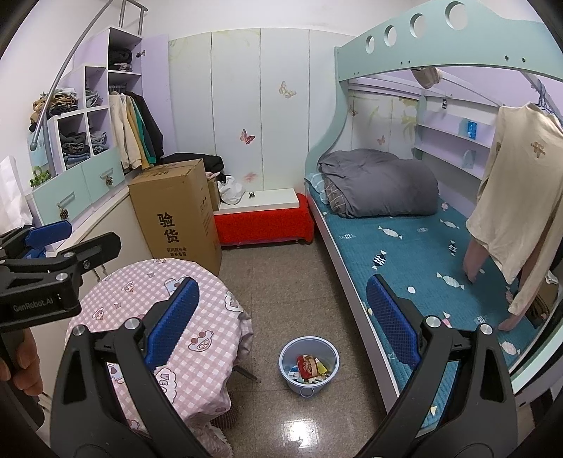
Prompt: the depth at the spot at pixel (190, 73) (feet)? Round it. Format: JSON
Response: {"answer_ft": 5}

Prompt: Give me the depth of the spot at pixel (197, 144). Report lengths in feet. Round it. Format: JSON
Response: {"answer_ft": 6}

Prompt: How far is the spot at pixel (313, 128) from where the picture was taken (feet)? Round it. Format: JSON
Response: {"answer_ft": 6}

